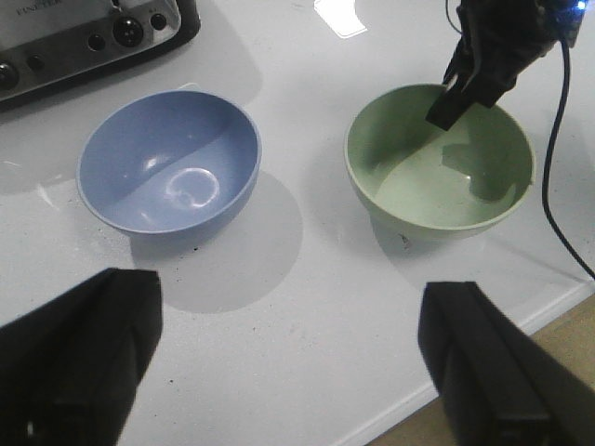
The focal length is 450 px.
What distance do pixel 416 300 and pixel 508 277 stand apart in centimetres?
7.1

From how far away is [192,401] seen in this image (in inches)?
11.81

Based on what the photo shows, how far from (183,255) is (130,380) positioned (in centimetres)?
27.8

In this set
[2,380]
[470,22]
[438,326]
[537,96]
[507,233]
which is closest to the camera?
[2,380]

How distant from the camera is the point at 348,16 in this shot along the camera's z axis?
20.61 inches

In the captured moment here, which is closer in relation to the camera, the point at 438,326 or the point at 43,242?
the point at 438,326

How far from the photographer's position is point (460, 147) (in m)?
0.377

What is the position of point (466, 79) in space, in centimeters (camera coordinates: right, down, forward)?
(11.4, -8.3, 31.1)

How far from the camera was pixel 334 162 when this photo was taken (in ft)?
1.333

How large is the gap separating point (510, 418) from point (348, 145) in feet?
0.924

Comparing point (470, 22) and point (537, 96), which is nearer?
point (470, 22)

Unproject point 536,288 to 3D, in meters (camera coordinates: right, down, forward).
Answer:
(0.173, 0.062, 0.333)

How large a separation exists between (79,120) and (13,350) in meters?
0.422

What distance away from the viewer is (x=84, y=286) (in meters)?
0.096

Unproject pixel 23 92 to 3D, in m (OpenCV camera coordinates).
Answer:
(-0.253, -0.101, 0.424)

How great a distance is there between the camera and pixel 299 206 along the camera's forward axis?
0.381 metres

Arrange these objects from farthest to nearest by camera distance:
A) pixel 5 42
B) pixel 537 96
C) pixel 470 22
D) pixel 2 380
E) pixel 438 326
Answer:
pixel 537 96
pixel 5 42
pixel 470 22
pixel 438 326
pixel 2 380

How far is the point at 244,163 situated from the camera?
1.204 feet

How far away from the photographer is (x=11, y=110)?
0.454 meters

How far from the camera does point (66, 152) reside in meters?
0.424

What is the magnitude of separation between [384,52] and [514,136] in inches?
7.76

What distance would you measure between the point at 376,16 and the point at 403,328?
0.361 metres
